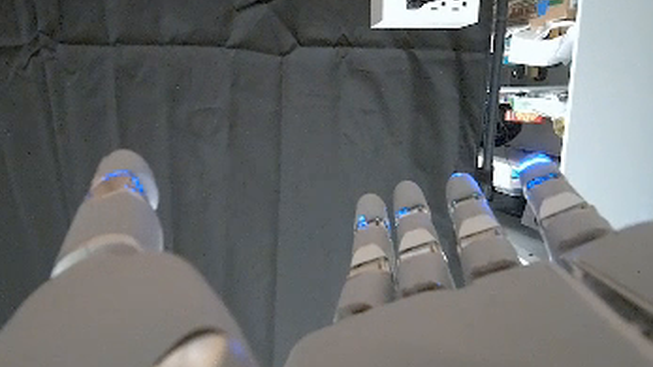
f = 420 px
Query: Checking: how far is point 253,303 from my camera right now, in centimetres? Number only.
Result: 83.6
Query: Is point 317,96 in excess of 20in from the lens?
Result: Yes
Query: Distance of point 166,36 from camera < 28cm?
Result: No
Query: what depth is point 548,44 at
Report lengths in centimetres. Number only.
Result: 158.8
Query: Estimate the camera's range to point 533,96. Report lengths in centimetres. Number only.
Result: 170.5
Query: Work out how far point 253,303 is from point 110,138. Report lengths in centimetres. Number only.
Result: 39.5
